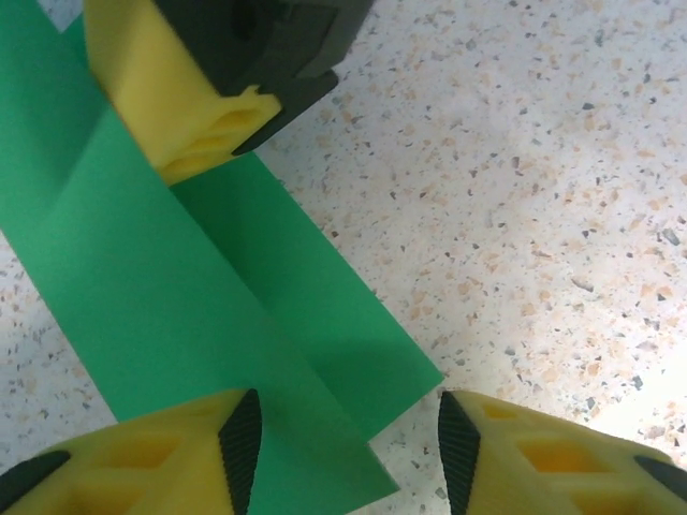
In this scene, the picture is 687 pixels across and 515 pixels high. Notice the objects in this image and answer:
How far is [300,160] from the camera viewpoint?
0.454ft

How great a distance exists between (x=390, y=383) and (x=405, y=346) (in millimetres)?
12

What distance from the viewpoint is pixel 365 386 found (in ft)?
0.42

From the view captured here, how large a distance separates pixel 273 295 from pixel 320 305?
0.052ft

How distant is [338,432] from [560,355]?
67 mm

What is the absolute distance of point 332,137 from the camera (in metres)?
0.14

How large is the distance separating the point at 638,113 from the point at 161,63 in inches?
4.98

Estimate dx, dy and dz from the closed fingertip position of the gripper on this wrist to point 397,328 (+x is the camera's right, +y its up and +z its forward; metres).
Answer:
(0.015, 0.012, 0.034)

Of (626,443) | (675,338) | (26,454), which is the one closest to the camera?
(626,443)

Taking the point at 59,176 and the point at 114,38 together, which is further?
the point at 59,176

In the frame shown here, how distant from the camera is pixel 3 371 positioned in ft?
0.50

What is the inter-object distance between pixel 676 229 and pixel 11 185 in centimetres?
19.4

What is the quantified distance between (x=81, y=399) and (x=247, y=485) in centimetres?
9.4

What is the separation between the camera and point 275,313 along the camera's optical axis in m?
0.13

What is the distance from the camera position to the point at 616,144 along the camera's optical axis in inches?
4.72

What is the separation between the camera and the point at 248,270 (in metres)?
0.14

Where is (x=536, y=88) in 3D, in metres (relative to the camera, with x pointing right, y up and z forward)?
(0.059, 0.051, 0.126)

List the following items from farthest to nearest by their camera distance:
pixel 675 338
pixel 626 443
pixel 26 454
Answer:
pixel 26 454 → pixel 675 338 → pixel 626 443

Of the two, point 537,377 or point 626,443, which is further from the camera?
point 537,377

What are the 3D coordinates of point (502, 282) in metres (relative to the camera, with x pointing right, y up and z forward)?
(0.047, -0.008, 0.122)

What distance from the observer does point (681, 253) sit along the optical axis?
0.11m

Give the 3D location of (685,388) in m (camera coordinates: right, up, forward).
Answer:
(0.092, -0.035, 0.111)

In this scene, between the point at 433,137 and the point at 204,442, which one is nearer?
the point at 204,442

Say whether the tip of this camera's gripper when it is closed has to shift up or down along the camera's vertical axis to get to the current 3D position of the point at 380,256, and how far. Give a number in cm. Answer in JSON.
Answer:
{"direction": "up", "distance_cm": 3.4}

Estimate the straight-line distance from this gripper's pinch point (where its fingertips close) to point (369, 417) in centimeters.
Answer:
3.6

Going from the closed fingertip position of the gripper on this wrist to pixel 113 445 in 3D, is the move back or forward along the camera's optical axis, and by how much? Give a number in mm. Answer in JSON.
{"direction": "back", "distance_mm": 28}

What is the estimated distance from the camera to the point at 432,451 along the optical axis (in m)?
0.12
